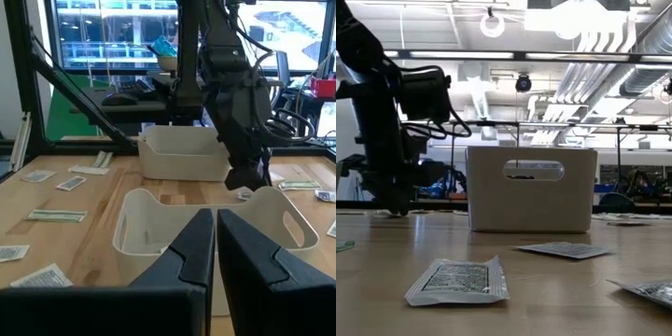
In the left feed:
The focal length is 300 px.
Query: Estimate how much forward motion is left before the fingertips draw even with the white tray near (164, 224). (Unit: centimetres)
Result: 24.5 cm more.
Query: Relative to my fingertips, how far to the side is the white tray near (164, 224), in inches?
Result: Roughly 1.7 in left.
